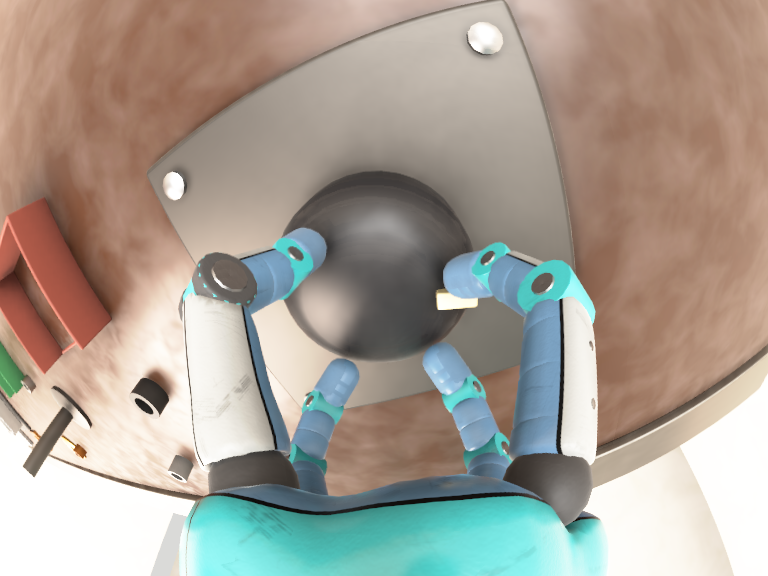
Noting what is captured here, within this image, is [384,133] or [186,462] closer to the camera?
[384,133]

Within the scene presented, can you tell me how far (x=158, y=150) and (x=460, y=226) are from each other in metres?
0.171

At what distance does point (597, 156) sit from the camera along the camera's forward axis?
0.130 meters

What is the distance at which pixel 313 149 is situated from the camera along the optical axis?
132mm

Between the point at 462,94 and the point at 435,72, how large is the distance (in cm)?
1.5

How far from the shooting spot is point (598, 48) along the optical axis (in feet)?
0.329

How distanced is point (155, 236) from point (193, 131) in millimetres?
78

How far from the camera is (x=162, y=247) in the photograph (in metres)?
0.168

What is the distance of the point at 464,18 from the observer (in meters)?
0.098

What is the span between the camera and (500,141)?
0.126 meters

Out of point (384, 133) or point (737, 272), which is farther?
point (737, 272)

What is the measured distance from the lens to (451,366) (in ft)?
0.396

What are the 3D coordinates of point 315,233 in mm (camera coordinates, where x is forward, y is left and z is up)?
(105, 23, 19)

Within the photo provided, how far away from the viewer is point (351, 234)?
112 millimetres

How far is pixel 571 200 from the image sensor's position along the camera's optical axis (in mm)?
144

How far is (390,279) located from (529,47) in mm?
130

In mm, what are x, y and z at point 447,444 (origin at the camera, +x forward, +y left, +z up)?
(255, -57, -141)

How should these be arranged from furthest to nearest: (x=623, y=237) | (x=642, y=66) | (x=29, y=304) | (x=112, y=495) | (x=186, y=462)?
1. (x=112, y=495)
2. (x=186, y=462)
3. (x=29, y=304)
4. (x=623, y=237)
5. (x=642, y=66)

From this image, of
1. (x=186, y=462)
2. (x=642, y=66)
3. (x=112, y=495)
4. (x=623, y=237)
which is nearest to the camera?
(x=642, y=66)

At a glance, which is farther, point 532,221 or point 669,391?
point 669,391

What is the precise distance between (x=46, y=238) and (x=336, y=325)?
26.1 centimetres

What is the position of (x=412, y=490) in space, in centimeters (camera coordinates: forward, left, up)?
(3.1, -0.3, -2.3)

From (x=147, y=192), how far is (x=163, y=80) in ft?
0.227
